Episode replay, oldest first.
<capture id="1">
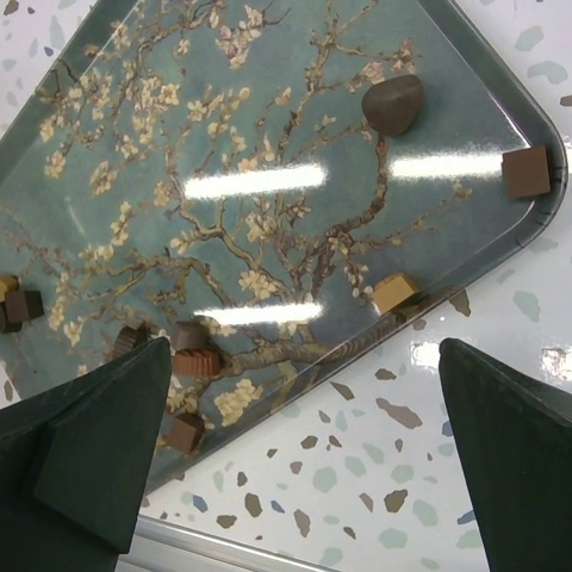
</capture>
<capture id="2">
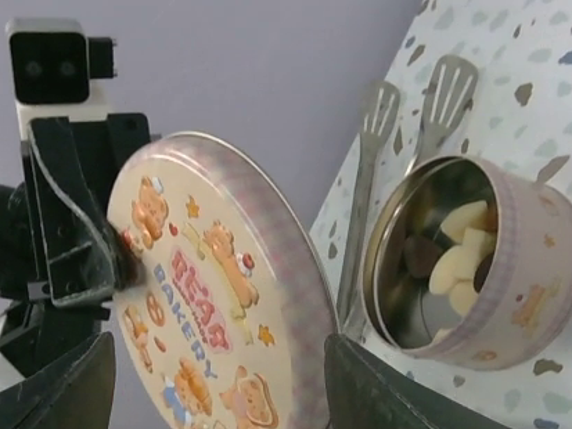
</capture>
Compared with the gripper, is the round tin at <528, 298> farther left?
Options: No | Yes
No

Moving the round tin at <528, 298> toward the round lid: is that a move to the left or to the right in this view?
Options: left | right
left

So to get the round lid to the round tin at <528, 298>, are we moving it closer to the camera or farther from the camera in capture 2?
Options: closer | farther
farther

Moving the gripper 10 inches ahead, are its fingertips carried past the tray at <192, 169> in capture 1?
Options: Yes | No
Yes

